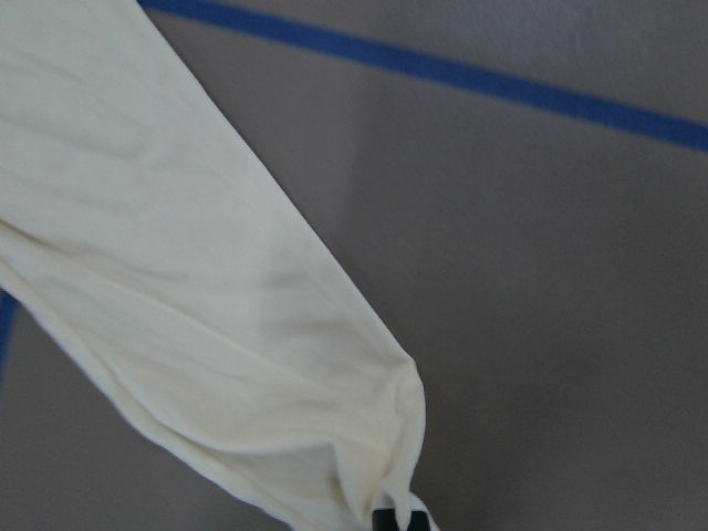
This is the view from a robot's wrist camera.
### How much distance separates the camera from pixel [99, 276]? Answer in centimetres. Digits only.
22.5

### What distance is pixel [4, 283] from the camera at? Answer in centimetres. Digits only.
22.9

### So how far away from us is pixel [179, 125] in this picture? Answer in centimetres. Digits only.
22.1

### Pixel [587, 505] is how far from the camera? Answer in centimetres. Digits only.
20.4

